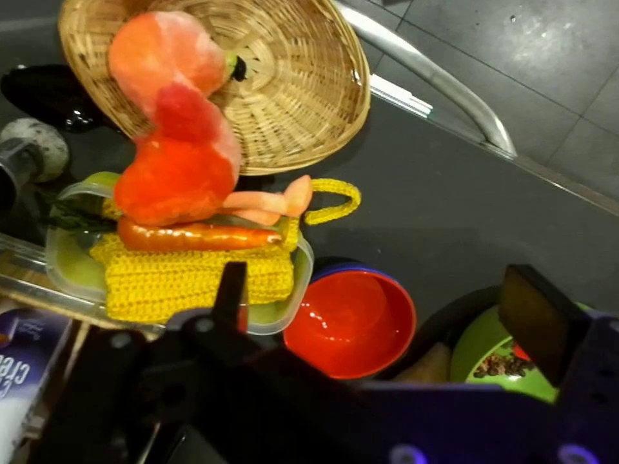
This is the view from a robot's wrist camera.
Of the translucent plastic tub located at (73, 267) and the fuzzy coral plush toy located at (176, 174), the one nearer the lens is the fuzzy coral plush toy.
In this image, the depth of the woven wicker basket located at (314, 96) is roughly 16.2 inches.
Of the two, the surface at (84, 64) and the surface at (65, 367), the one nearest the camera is the surface at (84, 64).
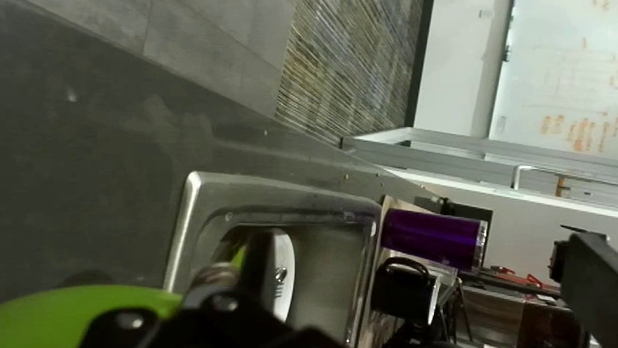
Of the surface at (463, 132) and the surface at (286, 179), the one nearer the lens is the surface at (286, 179).
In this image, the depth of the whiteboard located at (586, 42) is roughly 184.0 inches.
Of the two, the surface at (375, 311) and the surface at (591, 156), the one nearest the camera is the surface at (375, 311).
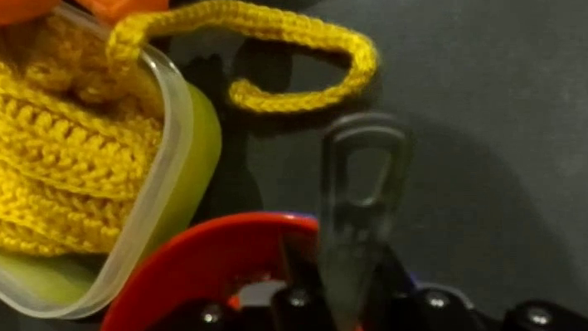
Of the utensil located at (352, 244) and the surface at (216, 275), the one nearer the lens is the utensil located at (352, 244).
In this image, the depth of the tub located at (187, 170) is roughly 9.0 inches.
